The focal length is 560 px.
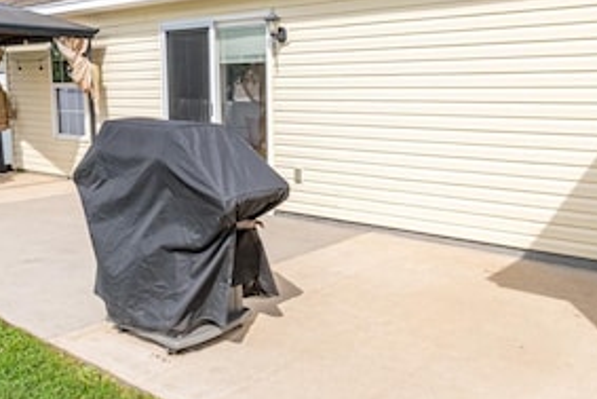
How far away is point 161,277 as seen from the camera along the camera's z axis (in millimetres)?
3306

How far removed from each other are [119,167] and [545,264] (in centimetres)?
358

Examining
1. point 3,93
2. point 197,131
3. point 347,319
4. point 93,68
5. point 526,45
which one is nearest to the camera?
point 197,131

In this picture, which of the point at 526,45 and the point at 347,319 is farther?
the point at 526,45

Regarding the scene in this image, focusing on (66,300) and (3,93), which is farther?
(3,93)

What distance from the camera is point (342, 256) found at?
5.16 meters

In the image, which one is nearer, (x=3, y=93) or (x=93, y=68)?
(x=93, y=68)

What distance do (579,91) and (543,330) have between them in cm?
215

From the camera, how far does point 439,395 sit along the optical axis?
2771 millimetres

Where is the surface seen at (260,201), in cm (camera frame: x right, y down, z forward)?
(-19, 0, 311)

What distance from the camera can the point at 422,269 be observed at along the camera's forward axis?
15.5ft

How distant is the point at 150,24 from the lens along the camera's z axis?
791 cm

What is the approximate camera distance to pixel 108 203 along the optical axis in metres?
3.43

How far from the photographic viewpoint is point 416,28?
5.33 meters

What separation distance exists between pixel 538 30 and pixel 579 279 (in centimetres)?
213

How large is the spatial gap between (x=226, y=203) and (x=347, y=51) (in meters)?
3.51

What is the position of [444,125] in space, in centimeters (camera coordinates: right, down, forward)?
(144, -73, 529)

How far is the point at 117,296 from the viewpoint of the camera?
353 centimetres

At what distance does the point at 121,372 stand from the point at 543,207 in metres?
3.60

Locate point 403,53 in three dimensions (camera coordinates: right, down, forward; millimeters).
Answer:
(1083, -1479, 5459)

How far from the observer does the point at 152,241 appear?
328cm

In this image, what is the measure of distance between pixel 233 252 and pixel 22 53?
8.94m

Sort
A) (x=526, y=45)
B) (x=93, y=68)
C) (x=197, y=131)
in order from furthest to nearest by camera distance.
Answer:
(x=93, y=68) → (x=526, y=45) → (x=197, y=131)
